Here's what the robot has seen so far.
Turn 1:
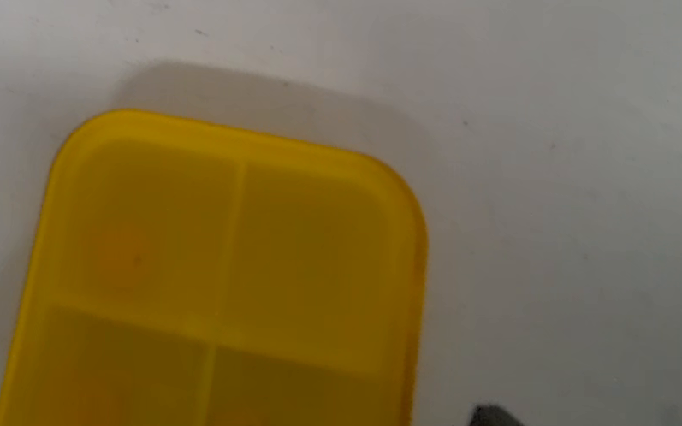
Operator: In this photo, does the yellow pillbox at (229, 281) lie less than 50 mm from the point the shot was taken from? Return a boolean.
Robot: False
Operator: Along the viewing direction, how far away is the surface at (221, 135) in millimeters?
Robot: About 106 mm from the camera.
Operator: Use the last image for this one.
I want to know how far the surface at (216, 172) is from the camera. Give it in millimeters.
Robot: Looks like 105 mm.
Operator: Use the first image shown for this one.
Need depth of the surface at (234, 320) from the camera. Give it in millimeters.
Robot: I'd say 106 mm.
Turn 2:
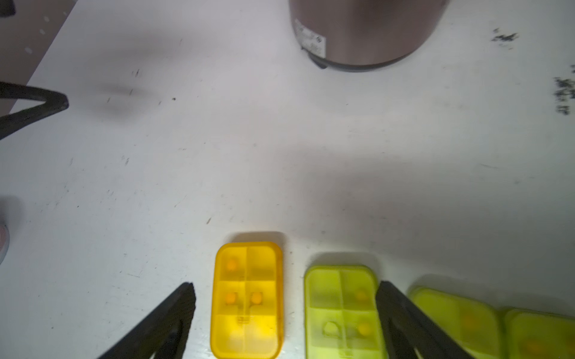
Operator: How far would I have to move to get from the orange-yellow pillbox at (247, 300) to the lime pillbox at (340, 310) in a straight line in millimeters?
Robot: I get 89 mm.
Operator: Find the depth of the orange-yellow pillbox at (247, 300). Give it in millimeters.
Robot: About 198 mm from the camera.
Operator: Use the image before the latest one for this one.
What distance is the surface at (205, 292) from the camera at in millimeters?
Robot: It's 105 mm away.
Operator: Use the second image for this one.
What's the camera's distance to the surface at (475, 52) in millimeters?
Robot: Approximately 260 mm.
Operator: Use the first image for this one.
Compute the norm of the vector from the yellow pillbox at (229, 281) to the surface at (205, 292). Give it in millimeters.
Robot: Just about 5 mm.
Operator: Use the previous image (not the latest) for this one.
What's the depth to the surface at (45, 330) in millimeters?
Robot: Somewhere near 98 mm.
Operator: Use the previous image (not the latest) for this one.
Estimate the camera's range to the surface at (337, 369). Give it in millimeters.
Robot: The depth is 109 mm.
